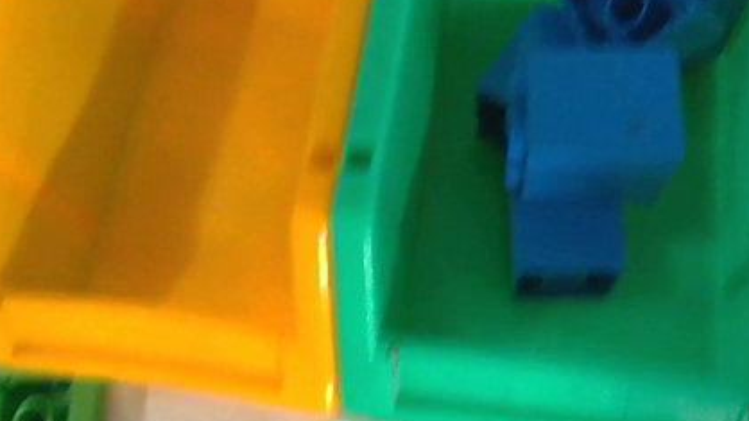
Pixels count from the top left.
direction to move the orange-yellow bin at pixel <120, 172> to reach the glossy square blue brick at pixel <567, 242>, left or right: right
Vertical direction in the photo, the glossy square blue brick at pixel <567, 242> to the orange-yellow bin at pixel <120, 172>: up.
